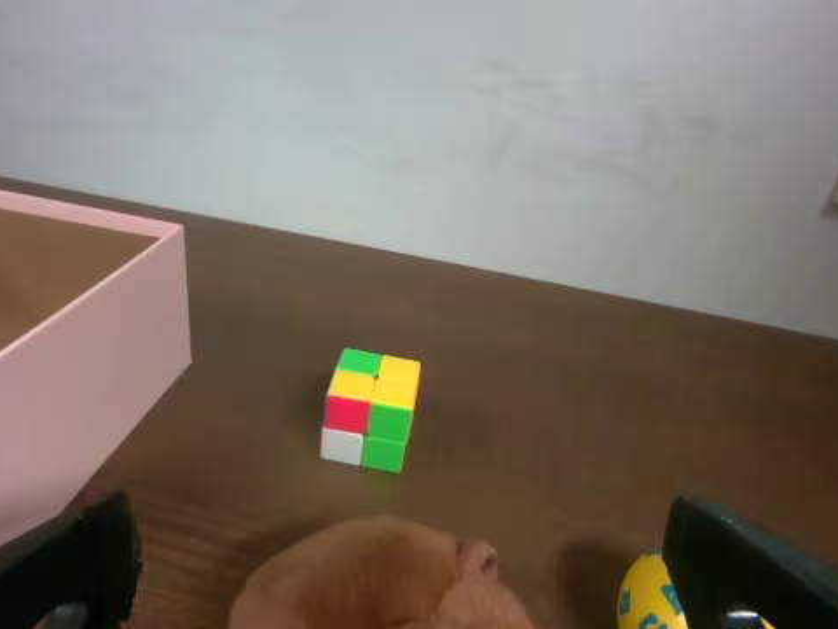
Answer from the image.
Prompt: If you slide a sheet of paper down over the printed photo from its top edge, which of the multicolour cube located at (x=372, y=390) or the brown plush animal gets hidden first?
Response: the multicolour cube

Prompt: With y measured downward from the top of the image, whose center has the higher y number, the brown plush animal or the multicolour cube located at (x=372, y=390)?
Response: the brown plush animal

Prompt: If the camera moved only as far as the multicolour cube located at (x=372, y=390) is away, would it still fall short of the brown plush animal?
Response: no

